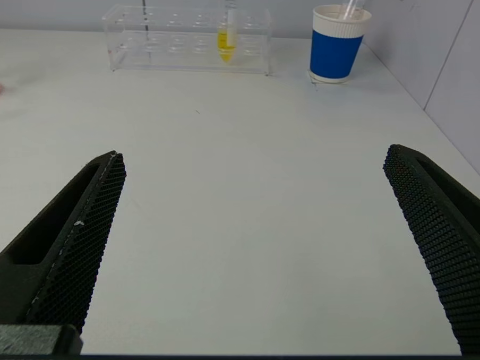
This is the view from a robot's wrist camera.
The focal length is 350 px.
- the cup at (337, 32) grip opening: 63 mm
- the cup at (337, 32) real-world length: 109 mm
